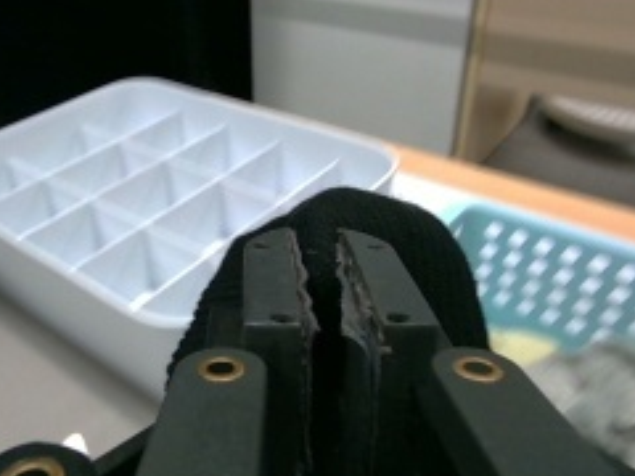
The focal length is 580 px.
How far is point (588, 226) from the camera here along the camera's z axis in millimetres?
526

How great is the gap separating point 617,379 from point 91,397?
290 millimetres

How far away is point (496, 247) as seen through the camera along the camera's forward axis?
1.209 ft

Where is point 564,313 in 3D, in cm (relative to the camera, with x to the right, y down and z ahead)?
(14.8, 4.6, 36.2)

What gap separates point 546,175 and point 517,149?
174 mm

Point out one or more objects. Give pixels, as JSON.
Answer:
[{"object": "sock", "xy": [366, 218]}]

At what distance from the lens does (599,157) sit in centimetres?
185.1

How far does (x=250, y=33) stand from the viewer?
1582 millimetres

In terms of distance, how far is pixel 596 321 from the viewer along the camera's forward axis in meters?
0.35

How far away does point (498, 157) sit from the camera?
1.86 metres

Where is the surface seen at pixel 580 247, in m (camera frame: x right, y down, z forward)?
(0.148, 0.005, 0.340)

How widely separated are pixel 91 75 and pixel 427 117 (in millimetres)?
915

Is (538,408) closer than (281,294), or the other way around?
(538,408)

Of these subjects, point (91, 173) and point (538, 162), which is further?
point (538, 162)

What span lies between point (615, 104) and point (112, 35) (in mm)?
1224

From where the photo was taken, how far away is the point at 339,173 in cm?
47.0

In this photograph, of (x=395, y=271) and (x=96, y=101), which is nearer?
(x=395, y=271)

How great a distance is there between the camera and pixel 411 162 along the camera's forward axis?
61.9cm
